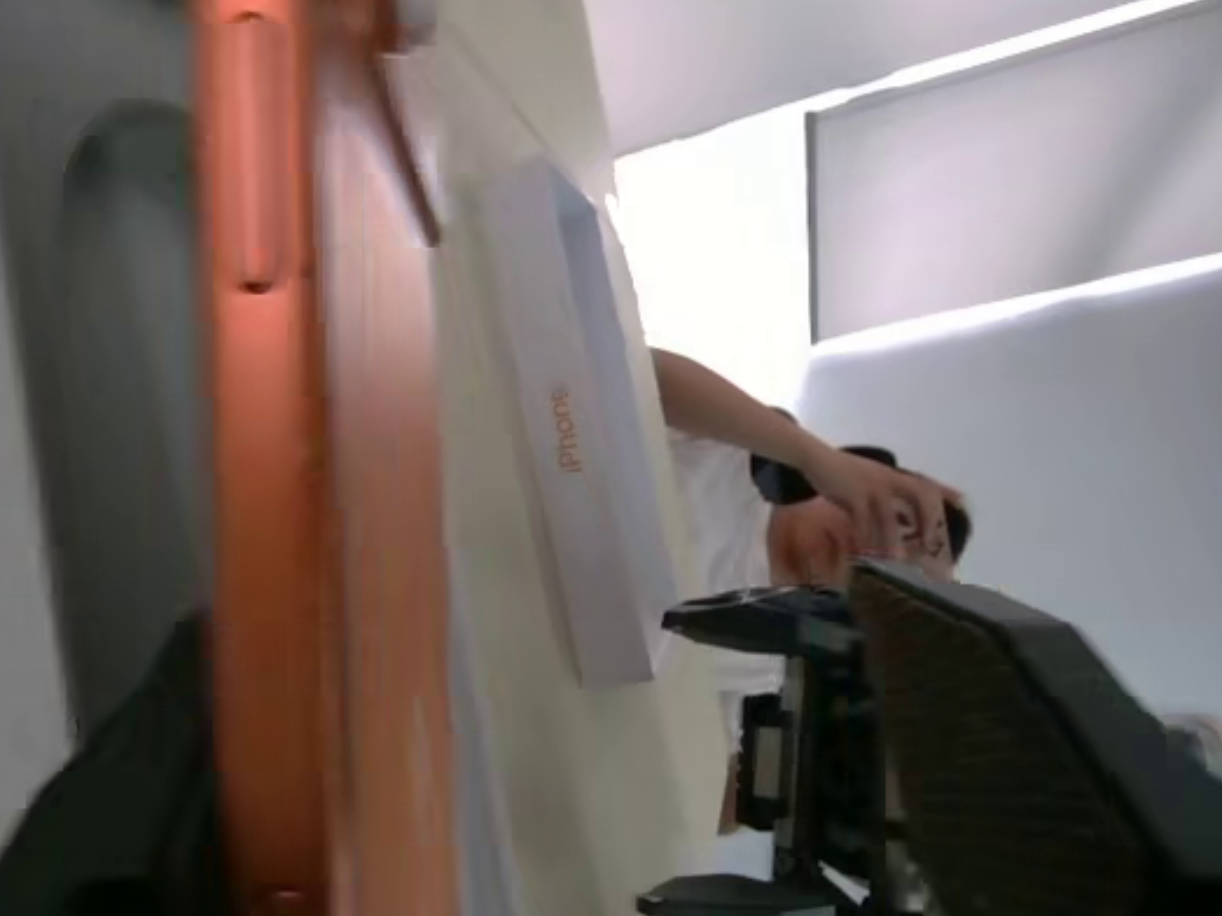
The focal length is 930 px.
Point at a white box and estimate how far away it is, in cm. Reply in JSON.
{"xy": [550, 276], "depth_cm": 31.6}
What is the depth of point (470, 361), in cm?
28.0
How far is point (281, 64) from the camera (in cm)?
6.4
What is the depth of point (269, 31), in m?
0.064
